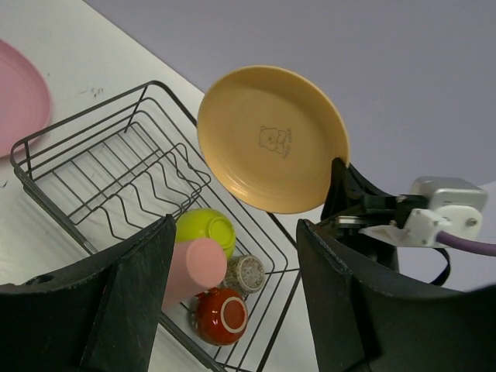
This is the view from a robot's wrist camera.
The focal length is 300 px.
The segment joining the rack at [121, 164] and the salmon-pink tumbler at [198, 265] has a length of 24.7 cm.
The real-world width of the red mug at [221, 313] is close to 7.9 cm.
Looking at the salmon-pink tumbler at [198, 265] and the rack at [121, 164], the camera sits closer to the salmon-pink tumbler.
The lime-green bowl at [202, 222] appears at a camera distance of 47.8 cm.
